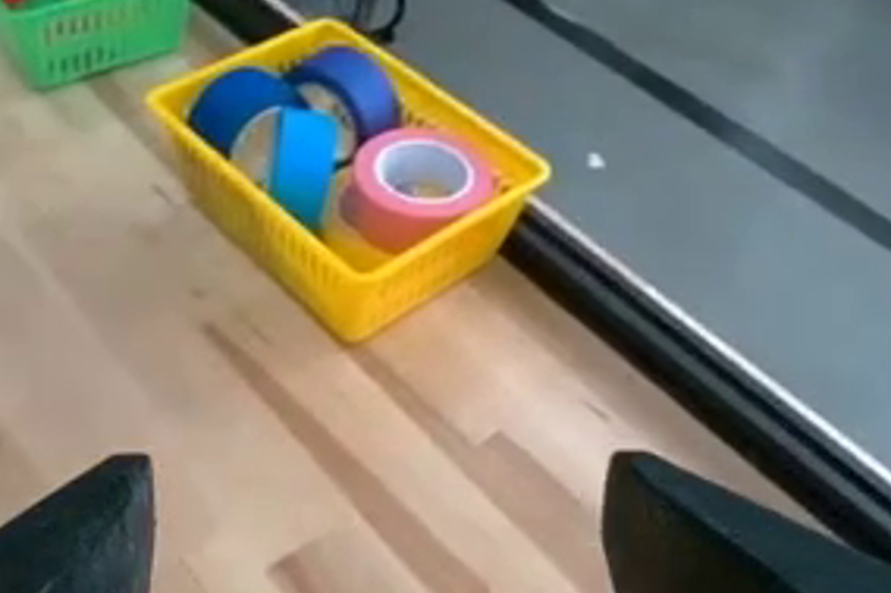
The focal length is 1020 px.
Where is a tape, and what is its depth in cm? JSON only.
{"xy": [421, 180], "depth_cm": 45.4}
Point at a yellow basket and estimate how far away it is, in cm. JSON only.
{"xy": [359, 299], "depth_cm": 40.5}
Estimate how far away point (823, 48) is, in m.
2.190
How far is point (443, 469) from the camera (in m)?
0.398
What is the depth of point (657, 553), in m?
0.093
